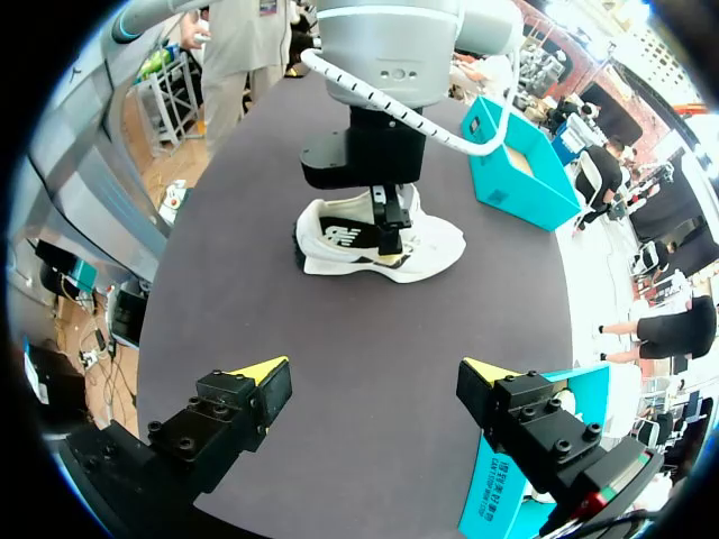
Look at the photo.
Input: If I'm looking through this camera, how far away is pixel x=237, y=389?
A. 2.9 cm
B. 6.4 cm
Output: B
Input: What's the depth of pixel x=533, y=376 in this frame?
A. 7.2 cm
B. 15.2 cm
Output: A
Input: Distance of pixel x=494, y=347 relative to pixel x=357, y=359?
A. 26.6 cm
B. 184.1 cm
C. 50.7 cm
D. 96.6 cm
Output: A
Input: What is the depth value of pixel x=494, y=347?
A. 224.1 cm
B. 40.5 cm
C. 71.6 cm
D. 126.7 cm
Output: B
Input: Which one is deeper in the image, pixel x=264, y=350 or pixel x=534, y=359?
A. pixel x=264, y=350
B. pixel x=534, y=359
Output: B
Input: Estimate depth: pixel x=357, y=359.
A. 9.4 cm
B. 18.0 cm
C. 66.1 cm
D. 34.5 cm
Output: D
